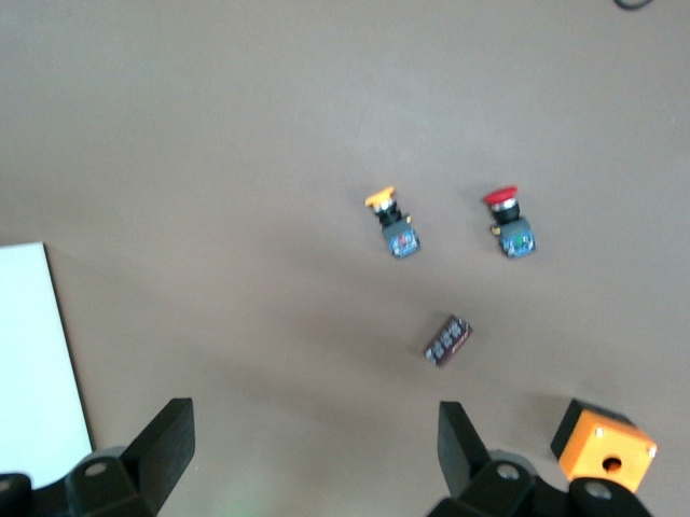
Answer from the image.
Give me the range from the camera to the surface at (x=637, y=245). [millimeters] ~483 millimeters
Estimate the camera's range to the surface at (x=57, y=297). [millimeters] ~584 millimeters
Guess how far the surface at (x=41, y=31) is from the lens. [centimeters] ~52.9 centimeters
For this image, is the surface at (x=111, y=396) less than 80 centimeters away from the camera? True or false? True
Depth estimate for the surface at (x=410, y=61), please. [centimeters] ~48.1 centimeters
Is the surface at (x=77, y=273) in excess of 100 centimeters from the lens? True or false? False
